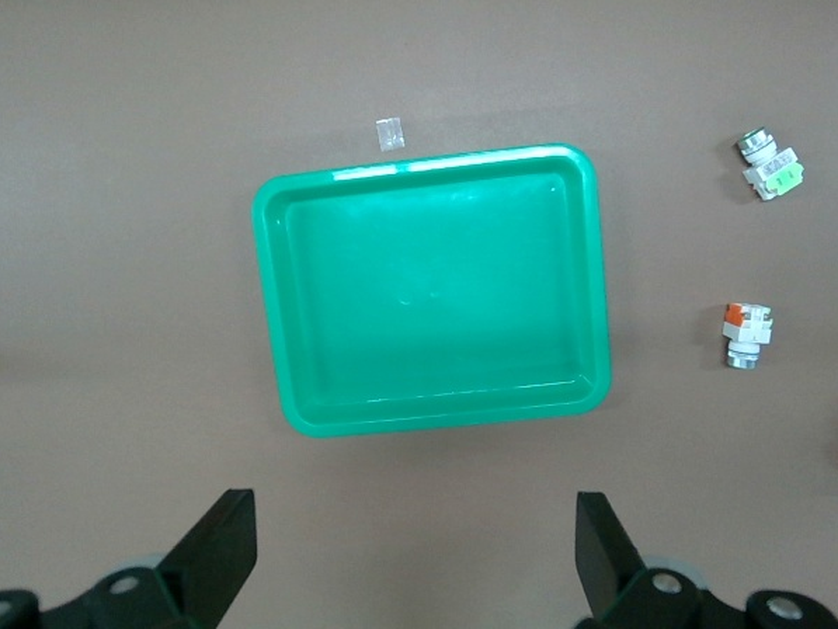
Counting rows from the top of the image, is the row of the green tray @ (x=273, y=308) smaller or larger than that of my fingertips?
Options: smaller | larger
smaller
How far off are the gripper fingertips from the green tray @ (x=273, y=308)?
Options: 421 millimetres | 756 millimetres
421 millimetres
